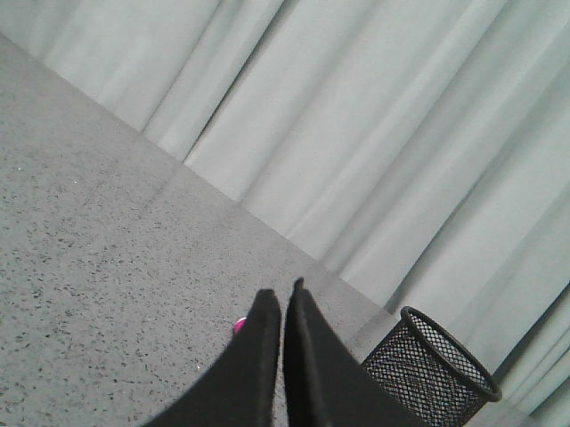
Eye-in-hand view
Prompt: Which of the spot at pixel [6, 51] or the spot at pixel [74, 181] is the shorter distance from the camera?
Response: the spot at pixel [74, 181]

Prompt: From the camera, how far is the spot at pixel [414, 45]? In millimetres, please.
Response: approx. 650 mm

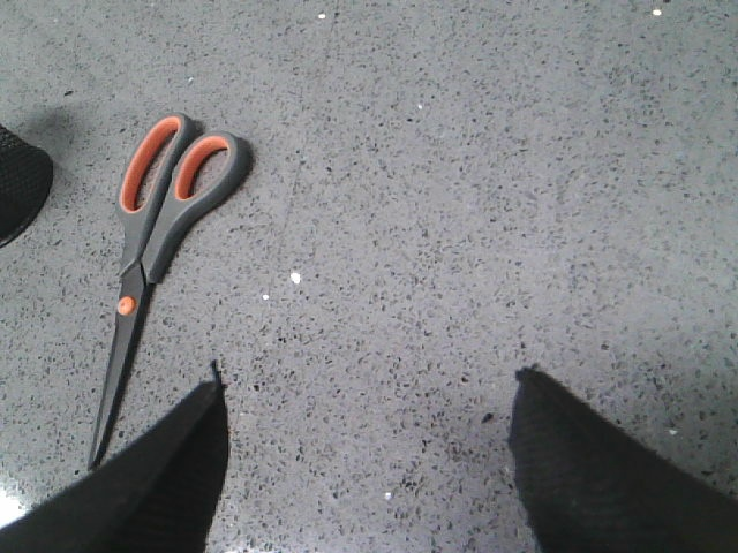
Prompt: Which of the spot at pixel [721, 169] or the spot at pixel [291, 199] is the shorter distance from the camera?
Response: the spot at pixel [721, 169]

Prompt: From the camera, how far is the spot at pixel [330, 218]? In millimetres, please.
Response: approx. 288 mm

